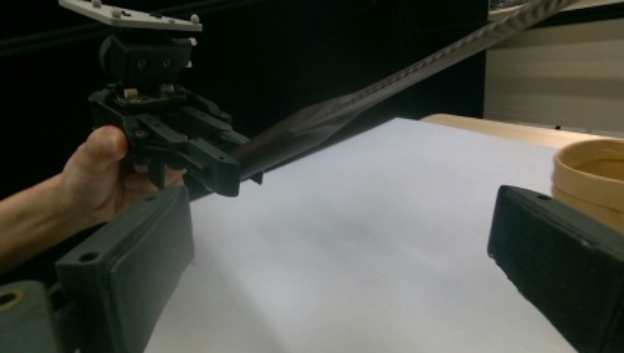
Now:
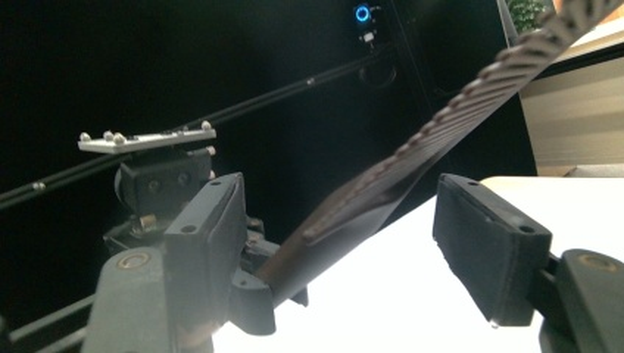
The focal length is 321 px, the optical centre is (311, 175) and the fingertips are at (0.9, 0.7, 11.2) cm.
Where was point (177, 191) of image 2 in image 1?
[160, 73]
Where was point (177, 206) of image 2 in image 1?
[156, 86]
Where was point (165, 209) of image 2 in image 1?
[148, 87]
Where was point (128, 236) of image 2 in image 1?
[113, 102]
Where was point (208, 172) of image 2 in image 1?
[187, 62]
